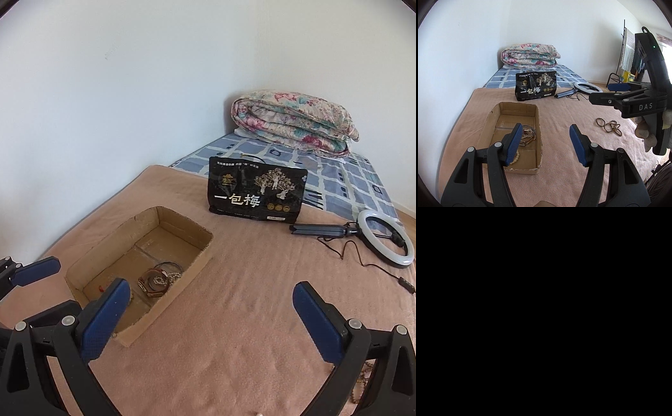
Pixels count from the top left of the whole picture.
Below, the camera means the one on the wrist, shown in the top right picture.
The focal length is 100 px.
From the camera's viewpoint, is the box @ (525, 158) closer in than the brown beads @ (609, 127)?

Yes.

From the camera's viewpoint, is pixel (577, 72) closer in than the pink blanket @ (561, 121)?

No.

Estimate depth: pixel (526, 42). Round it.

The depth is 141 cm.

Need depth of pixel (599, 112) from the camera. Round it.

49 cm, roughly.

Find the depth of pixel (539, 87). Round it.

54 cm.

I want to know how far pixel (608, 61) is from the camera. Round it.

Around 181 cm.

